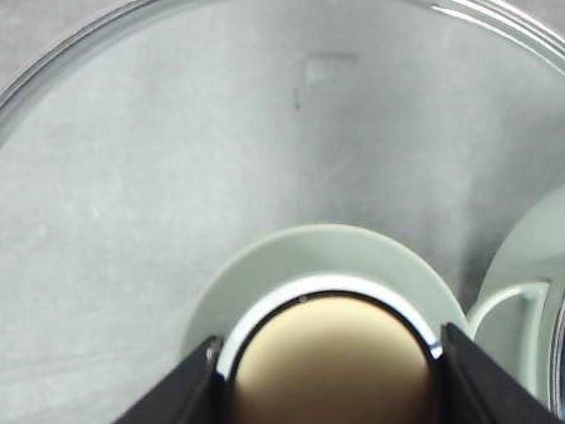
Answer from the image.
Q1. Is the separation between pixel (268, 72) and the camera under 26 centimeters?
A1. No

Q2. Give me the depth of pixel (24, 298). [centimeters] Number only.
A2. 40.0

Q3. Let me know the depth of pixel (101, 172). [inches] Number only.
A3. 16.1

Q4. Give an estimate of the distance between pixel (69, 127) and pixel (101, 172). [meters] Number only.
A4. 0.039

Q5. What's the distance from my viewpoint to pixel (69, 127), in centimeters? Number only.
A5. 41.4

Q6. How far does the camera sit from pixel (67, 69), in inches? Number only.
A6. 6.8

